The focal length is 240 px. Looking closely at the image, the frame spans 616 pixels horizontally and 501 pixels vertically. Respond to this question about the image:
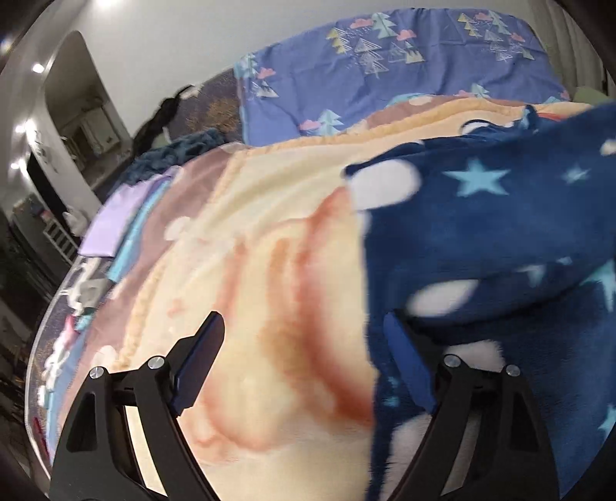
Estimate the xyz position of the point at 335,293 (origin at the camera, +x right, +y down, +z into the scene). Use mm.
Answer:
(22, 30, 169)

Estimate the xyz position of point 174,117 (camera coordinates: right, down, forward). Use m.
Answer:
(-0.623, -0.644, 0.878)

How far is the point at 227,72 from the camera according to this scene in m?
0.77

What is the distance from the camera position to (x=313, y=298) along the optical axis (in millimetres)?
173

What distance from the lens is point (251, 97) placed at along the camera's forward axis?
774 mm

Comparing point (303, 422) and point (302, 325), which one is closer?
point (303, 422)

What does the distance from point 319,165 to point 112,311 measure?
48.4cm

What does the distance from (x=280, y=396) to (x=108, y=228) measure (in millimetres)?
705

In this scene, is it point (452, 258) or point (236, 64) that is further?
point (236, 64)

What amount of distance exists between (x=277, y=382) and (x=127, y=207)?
27.34 inches

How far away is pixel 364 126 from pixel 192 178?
446mm

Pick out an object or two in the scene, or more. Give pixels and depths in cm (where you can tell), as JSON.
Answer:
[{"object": "navy fleece garment", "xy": [497, 239]}, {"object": "purple-blue sheet", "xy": [385, 69], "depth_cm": 62.2}]

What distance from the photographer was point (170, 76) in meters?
0.84

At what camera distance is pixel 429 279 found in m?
0.10

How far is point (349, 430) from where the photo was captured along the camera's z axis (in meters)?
0.10

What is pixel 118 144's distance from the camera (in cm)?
222.3

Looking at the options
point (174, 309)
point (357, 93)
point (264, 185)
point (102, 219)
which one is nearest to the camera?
point (174, 309)

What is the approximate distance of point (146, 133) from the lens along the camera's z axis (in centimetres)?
90.6
